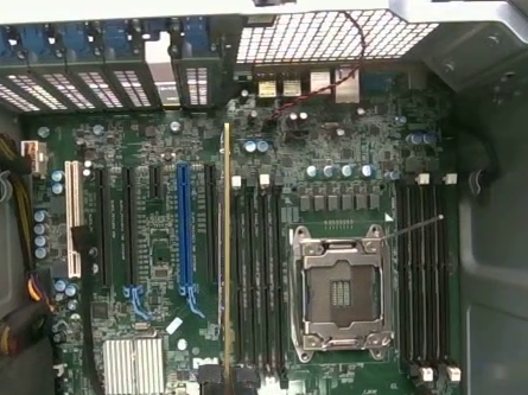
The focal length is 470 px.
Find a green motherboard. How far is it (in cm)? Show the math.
Location: (325, 170)
Opposite edges: (54, 282), (456, 256)
Size in the image = sqrt((456 - 54)^2 + (282 - 256)^2) = 403 px
Real size: about 30.6 cm
Distance = focal length * real size / size in the image = 470 * 30.6 / 403 = 35.7 cm
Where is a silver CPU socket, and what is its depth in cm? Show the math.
Location: (341, 282)
Opposite edges: (339, 240), (341, 350)
Size in the image = sqrt((341 - 339)^2 + (350 - 240)^2) = 110 px
Real size: about 8.3 cm
Distance = focal length * real size / size in the image = 470 * 8.3 / 110 = 35.5 cm
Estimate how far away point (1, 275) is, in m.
0.318
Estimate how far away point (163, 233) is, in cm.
35.5
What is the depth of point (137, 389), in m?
0.348
